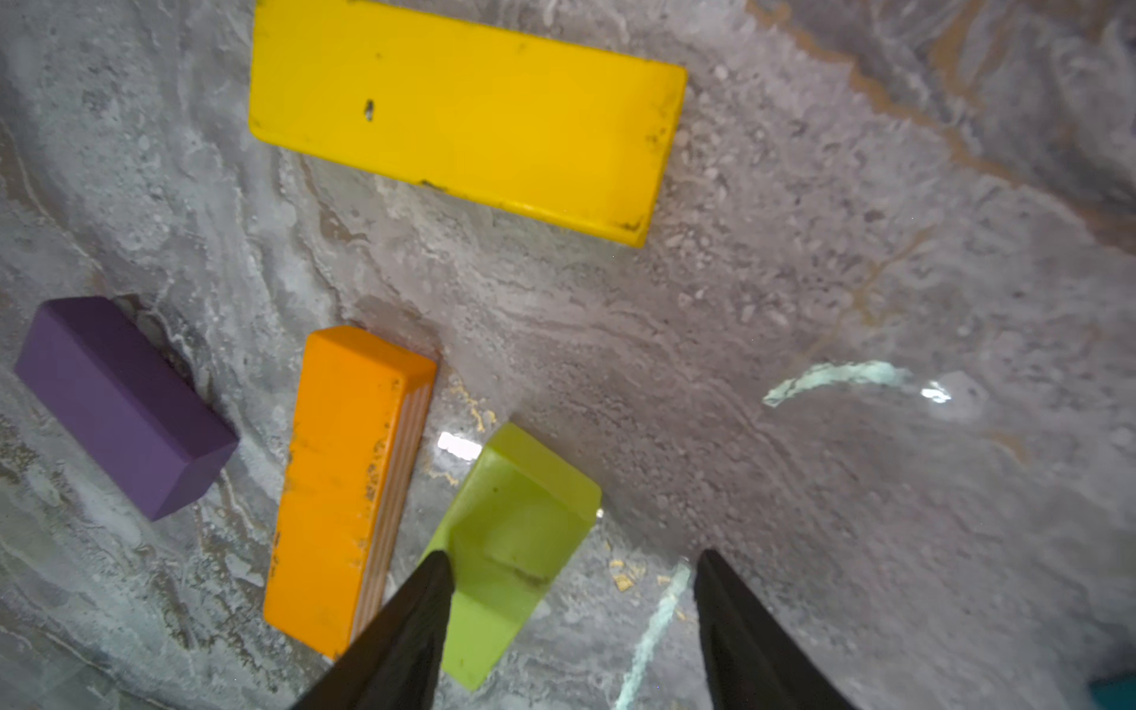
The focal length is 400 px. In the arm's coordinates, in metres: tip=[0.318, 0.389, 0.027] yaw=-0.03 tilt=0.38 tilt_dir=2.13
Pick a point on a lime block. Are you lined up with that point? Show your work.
Lime block: pixel (522, 523)
Spot straight below the gripper: (570, 575)
Gap right in the image ≈ -0.010 m
Gap up in the image ≈ 0.013 m
Image right, in the arm's axes = (cos(yaw), sin(yaw)) = (cos(-0.03), sin(-0.03)) = (1.000, -0.030)
Image up, in the arm's axes = (-sin(yaw), cos(yaw)) = (0.030, 1.000)
Move = gap right · image right + gap up · image up = -0.010 · (1.000, -0.030) + 0.013 · (0.030, 1.000) = (-0.010, 0.013) m
Target = tip + move = (0.318, 0.389) + (-0.010, 0.013) = (0.308, 0.402) m
Distance to move = √((-0.010)² + 0.013²) = 0.016 m
Lined up (within 0.02 m)? 0.016 < 0.02, so yes
